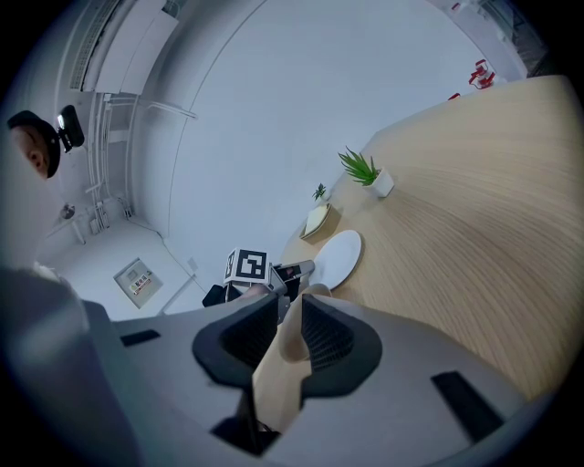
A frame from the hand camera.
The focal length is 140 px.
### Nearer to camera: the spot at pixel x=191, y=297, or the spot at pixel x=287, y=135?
the spot at pixel x=287, y=135

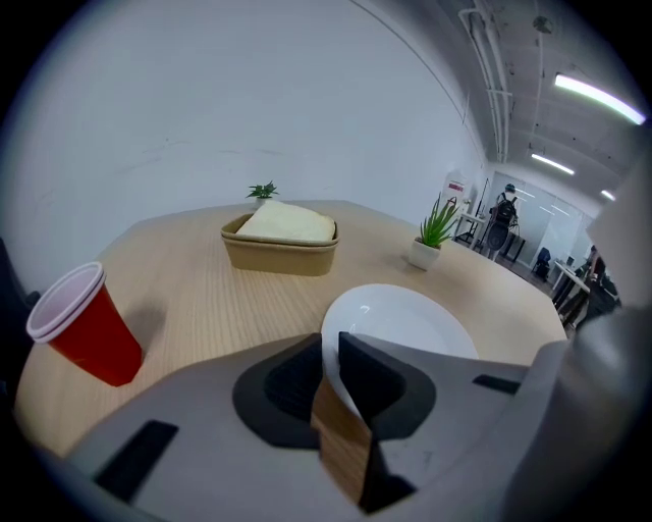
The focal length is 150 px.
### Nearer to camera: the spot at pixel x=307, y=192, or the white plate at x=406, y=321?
the white plate at x=406, y=321

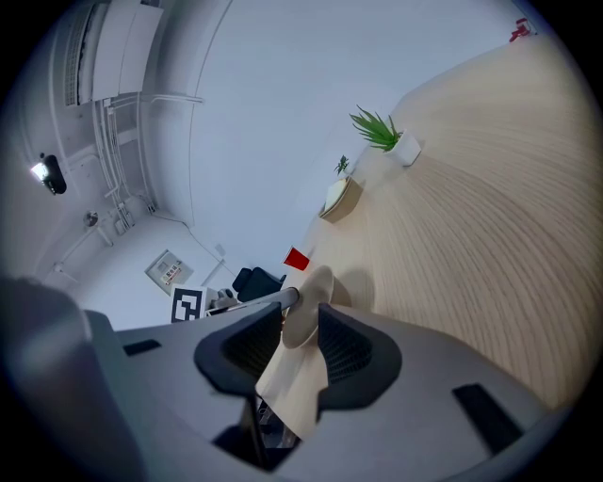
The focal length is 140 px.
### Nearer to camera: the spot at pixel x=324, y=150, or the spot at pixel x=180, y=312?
the spot at pixel x=180, y=312

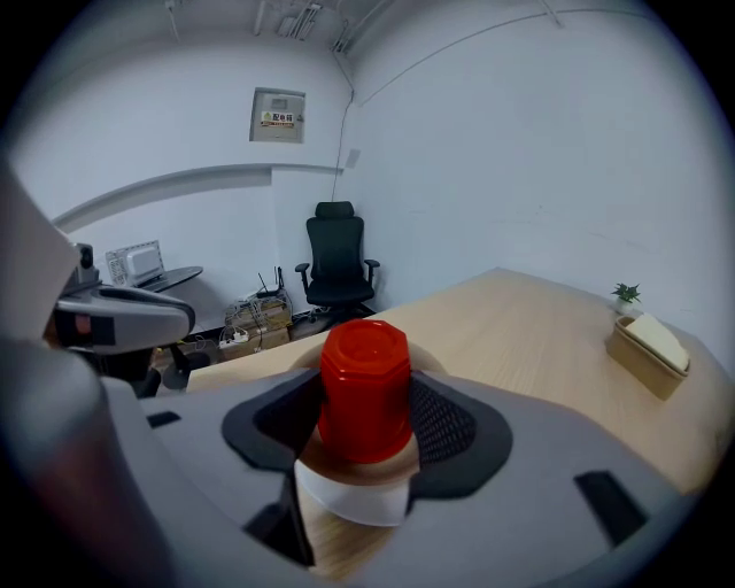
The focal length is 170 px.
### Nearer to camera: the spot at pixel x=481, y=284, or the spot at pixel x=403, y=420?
the spot at pixel x=403, y=420

